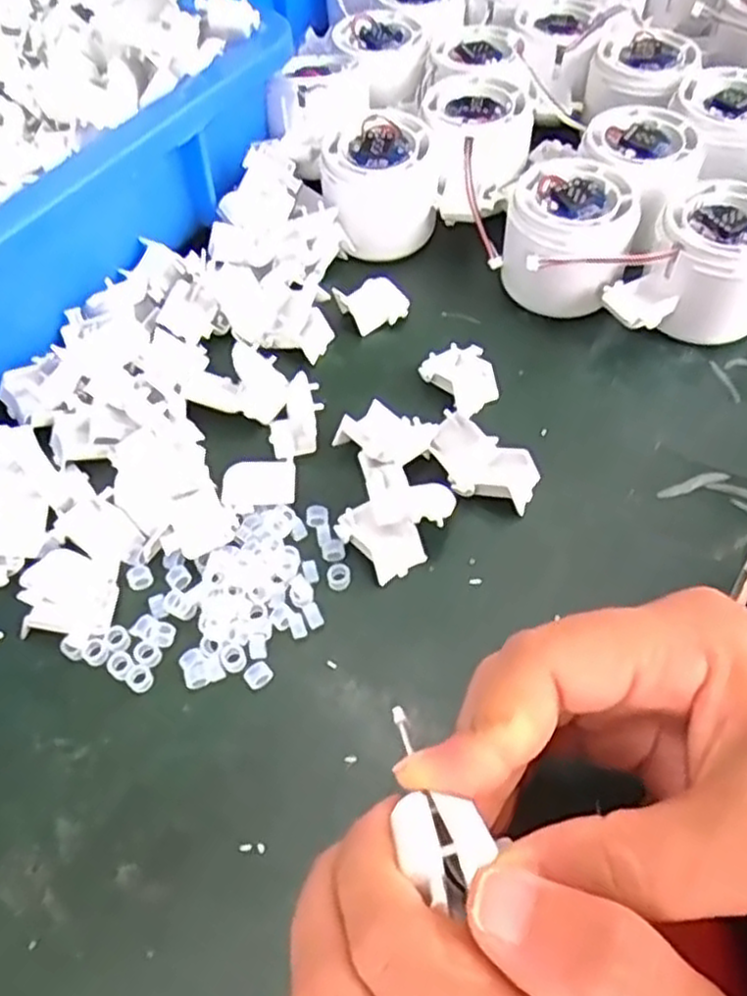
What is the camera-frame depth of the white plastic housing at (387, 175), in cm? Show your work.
Edges: (382, 109), (381, 263)
Real size across the line of sight ≈ 7.8 cm
Size in the image = √((382 - 381)² + (263 - 109)²) = 154 px
Focal length ≈ 750 px
Distance from the camera = focal length · real size / size in the image = 750 · 7.8 / 154 = 38.0 cm
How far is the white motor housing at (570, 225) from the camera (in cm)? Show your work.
Edges: (573, 151), (573, 318)
Real size across the line of sight ≈ 7.9 cm
Size in the image = 318 - 151 = 167 px
Distance from the camera = focal length · real size / size in the image = 750 · 7.9 / 167 = 35.5 cm
